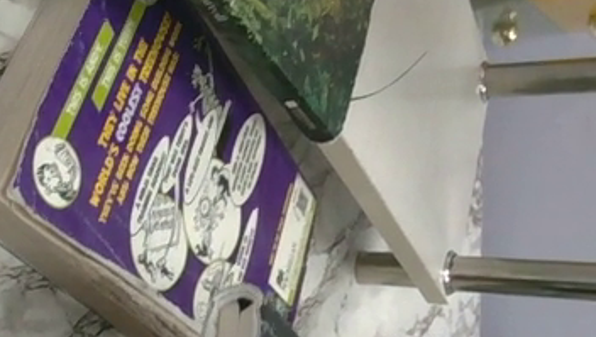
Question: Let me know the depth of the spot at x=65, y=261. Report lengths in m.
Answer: Around 0.248 m.

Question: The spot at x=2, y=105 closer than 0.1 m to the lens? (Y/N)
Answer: N

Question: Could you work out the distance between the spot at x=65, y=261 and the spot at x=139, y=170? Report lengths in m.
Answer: I'd say 0.048 m.

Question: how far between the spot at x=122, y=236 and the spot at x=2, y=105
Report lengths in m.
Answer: Best guess: 0.061 m.

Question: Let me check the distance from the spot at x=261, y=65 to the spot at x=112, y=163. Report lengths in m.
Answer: It comes to 0.063 m.

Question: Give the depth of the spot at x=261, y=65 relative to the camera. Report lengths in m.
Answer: Somewhere near 0.266 m.

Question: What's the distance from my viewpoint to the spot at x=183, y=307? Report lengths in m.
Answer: 0.297 m, roughly.

